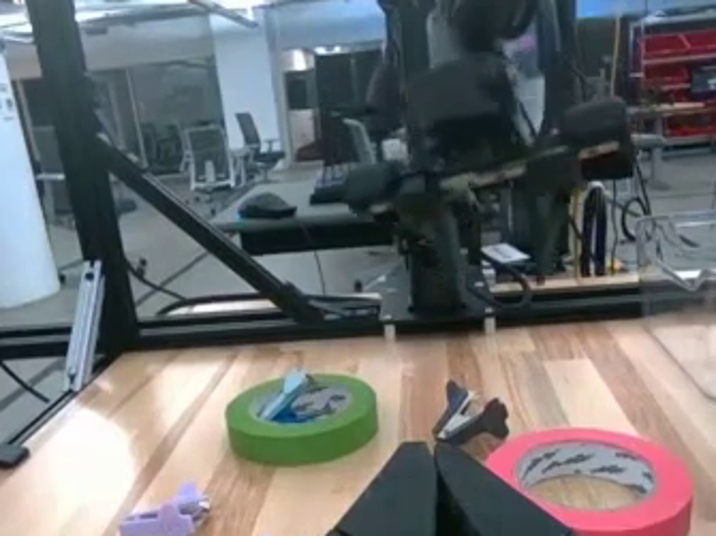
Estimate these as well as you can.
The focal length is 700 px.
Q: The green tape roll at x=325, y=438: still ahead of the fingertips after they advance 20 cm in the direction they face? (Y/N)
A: Y
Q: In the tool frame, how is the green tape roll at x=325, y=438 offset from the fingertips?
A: It's 4.2 cm to the left, 18.1 cm down and 35.5 cm forward.
